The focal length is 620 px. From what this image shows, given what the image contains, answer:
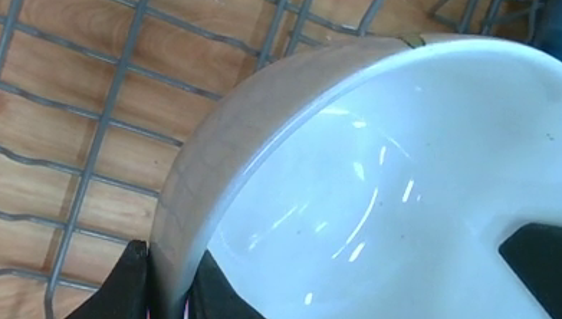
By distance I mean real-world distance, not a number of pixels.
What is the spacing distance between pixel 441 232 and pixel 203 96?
0.533 ft

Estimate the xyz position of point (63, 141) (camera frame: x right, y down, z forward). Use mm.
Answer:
(-109, -9, 300)

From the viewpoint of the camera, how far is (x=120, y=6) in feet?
0.988

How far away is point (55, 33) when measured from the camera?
289mm

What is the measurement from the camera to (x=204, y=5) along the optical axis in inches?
12.63

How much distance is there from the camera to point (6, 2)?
0.907 feet

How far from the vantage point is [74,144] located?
0.303 meters

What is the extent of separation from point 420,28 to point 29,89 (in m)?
0.225

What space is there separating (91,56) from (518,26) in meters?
0.263

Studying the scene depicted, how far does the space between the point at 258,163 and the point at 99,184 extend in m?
0.221

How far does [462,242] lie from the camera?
188 millimetres

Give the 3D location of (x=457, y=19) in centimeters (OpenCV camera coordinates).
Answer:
(10.1, -8.2, 39.1)

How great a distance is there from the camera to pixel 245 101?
130 millimetres

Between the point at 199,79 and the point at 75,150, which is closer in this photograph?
the point at 75,150

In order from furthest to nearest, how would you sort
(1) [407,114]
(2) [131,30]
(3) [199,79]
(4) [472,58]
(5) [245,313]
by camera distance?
(3) [199,79], (2) [131,30], (1) [407,114], (4) [472,58], (5) [245,313]

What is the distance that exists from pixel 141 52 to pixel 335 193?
164 millimetres

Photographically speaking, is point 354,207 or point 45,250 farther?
point 45,250

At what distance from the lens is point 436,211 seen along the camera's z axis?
189mm

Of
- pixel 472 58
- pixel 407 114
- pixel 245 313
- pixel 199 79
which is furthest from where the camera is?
pixel 199 79

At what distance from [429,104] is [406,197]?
0.109ft

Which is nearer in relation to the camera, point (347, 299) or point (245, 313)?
point (245, 313)

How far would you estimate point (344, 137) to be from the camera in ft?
0.589

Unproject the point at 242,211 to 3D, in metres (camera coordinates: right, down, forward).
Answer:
(-0.011, 0.015, 0.173)
